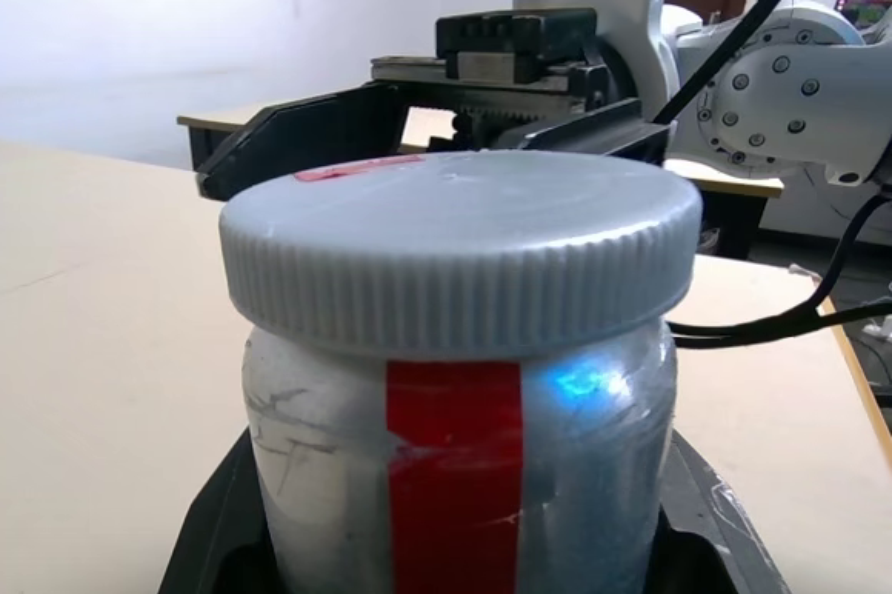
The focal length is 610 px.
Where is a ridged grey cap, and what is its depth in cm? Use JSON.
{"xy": [457, 245], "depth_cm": 5.7}
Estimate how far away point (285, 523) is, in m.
0.076
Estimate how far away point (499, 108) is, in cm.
18.4
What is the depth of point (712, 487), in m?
0.083
